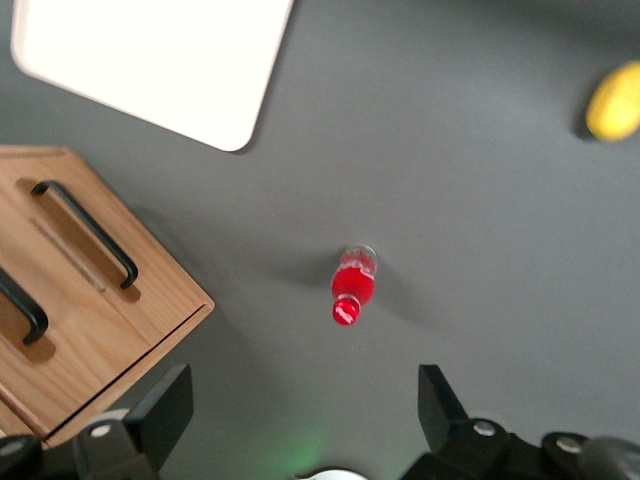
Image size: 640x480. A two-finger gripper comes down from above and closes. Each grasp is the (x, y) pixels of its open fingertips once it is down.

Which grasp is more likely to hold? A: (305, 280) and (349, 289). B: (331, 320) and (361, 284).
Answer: B

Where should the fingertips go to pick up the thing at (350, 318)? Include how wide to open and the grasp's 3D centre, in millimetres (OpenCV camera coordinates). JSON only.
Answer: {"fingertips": [[326, 299], [370, 308]], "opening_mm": 50, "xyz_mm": [26, 71, 433]}

